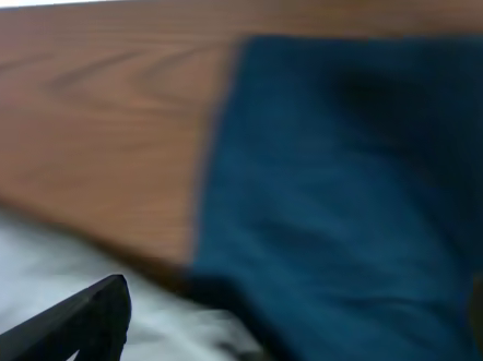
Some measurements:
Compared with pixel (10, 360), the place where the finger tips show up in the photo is higher.
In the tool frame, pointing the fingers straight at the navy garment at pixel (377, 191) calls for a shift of 7.7 cm to the right and 8.6 cm down.
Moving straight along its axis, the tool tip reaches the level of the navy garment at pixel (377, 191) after 23.2 cm.
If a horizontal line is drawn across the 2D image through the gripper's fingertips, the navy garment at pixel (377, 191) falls above it.
